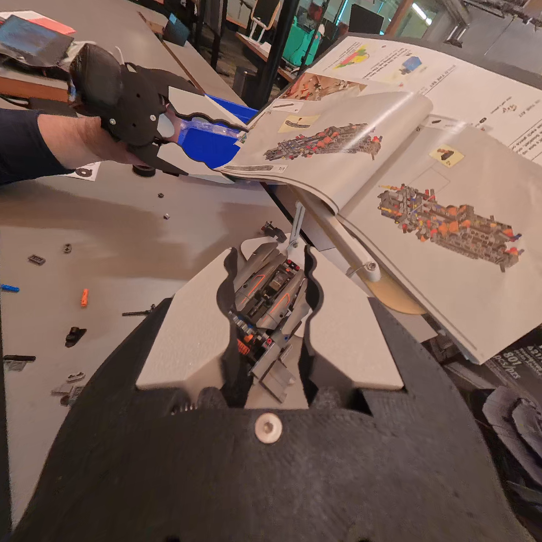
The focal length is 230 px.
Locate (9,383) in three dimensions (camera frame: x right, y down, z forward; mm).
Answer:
(-260, 112, 226)

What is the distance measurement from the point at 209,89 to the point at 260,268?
0.865 meters

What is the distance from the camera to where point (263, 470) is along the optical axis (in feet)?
0.143

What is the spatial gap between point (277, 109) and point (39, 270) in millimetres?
445

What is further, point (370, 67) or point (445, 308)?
point (370, 67)

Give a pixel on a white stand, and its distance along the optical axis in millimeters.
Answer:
(296, 231), 466 millimeters

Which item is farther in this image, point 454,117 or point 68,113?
point 68,113

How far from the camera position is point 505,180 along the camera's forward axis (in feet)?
0.835

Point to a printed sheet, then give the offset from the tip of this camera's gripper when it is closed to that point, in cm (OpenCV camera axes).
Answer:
(439, 73), offset (24.3, -26.9, 17.5)

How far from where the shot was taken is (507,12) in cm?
440.1

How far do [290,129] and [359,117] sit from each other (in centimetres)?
10.7

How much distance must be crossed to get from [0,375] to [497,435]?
2.026ft

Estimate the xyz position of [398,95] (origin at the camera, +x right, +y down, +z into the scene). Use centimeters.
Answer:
(16.6, -22.9, 29.7)

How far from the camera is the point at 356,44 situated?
41.8cm

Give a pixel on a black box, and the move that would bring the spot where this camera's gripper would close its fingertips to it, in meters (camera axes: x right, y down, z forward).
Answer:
(513, 366), offset (0.316, 0.140, 0.145)

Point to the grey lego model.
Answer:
[270,293]

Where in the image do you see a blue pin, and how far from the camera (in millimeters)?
[10,288], 269 millimeters

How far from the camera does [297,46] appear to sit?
221.5cm

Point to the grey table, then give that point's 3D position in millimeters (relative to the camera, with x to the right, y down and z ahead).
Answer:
(117,234), at (-251, -59, 371)

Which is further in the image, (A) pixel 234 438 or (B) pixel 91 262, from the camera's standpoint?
(B) pixel 91 262

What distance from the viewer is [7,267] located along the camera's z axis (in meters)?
0.285

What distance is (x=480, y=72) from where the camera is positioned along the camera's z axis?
311 mm

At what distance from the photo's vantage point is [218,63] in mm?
3654
